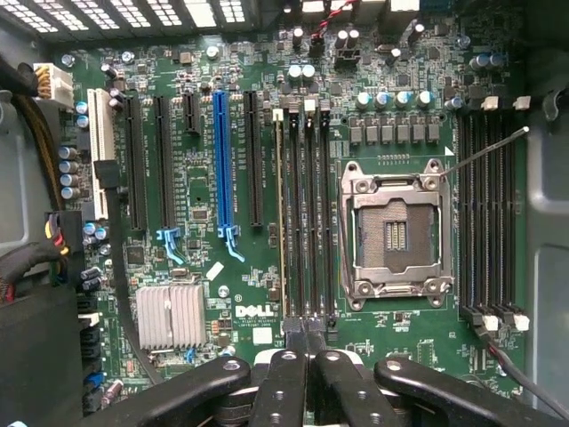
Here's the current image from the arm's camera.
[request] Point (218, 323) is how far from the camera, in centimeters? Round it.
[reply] 25 centimeters
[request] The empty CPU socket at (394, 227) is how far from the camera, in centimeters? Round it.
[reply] 24 centimeters
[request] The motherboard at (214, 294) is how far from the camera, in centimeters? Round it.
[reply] 25 centimeters
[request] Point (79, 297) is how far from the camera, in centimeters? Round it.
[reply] 24 centimeters
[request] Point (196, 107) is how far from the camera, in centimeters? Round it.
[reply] 24 centimeters
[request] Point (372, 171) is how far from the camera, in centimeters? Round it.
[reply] 24 centimeters
